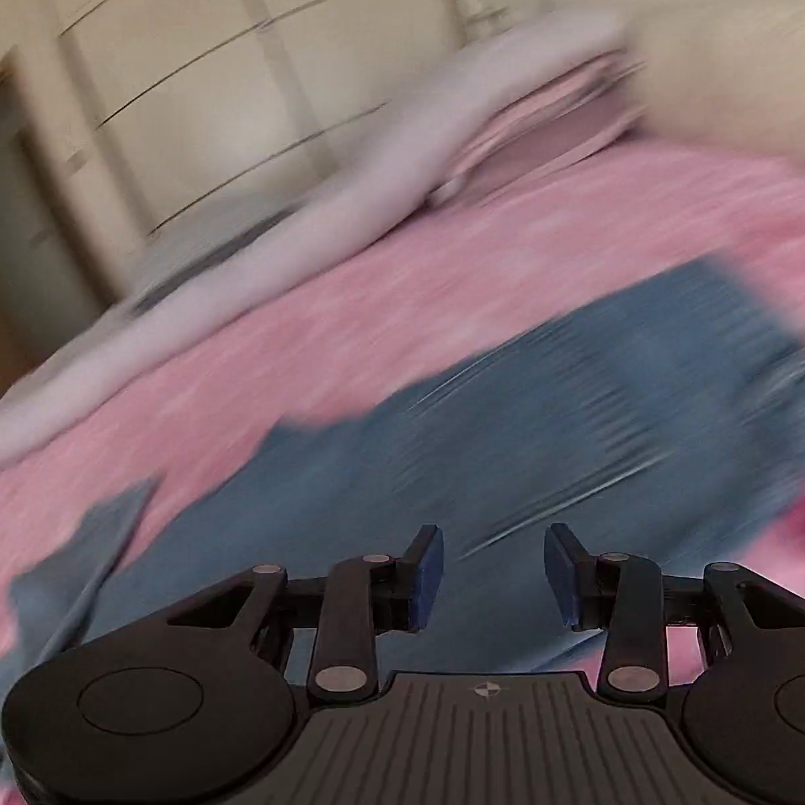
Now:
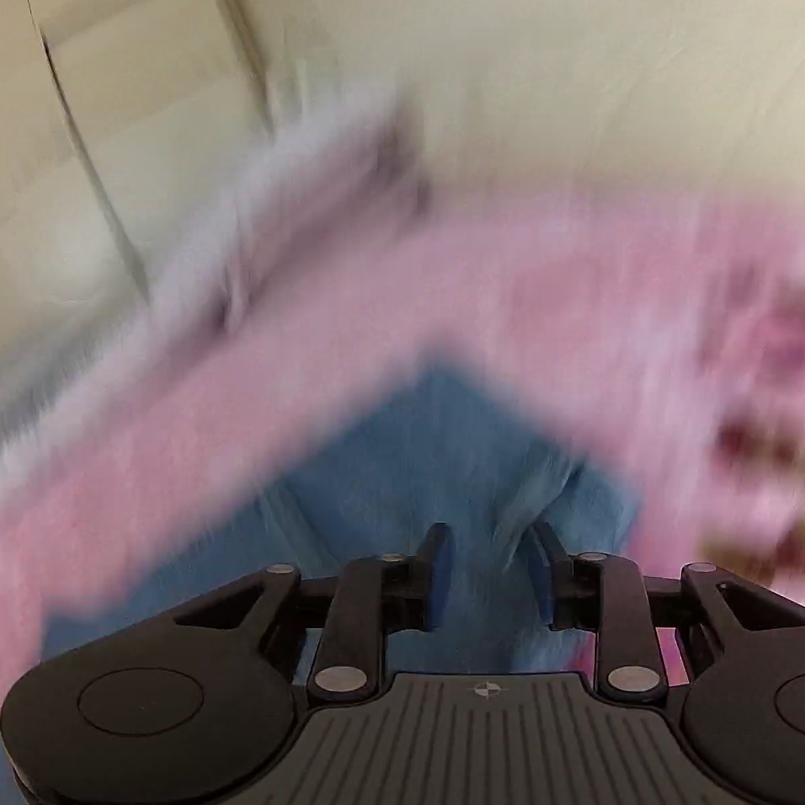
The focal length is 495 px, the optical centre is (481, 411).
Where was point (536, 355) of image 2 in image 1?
[760, 280]
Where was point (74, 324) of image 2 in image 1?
[248, 192]
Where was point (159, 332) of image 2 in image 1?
[372, 201]
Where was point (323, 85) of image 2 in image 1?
[528, 0]
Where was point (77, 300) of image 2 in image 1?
[253, 170]
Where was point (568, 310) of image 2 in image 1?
[786, 250]
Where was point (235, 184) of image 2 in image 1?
[462, 79]
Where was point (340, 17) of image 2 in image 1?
out of view
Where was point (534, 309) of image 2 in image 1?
[756, 243]
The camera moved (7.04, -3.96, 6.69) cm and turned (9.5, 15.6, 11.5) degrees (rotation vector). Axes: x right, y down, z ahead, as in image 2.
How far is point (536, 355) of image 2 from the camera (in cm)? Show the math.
In image 1: (760, 280)
Lens distortion: too large to triangulate
Depth: about 36.5 cm
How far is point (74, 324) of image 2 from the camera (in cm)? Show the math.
In image 1: (248, 192)
Lens distortion: too large to triangulate
Depth: about 150.8 cm
